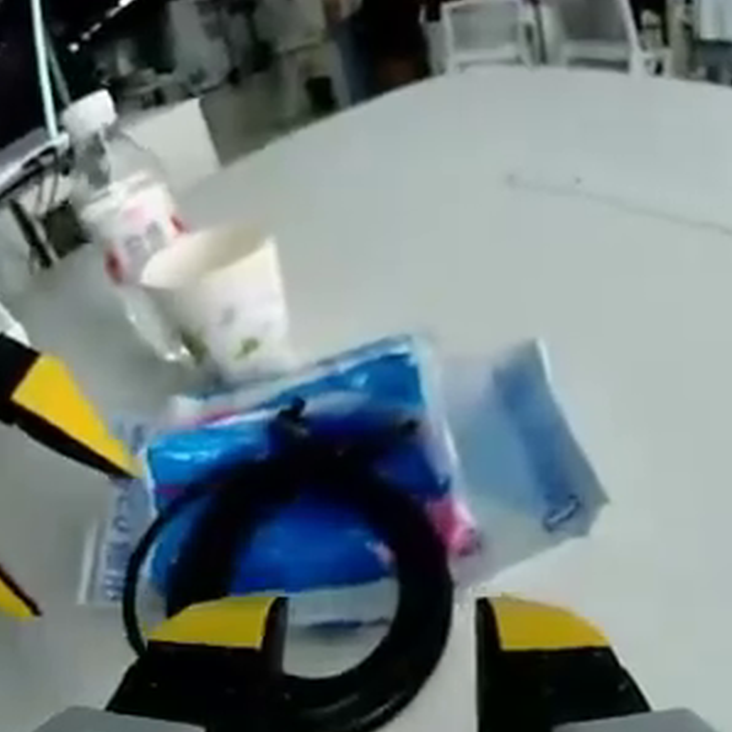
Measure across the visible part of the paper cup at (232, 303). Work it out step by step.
Actual span ~ 5.9 cm
Edges: (166, 315), (284, 295)
Apparent span = sqrt((284 - 166)**2 + (315 - 295)**2) = 120 px
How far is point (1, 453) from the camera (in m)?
0.30
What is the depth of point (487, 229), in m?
0.37
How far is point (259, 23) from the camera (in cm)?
396.3
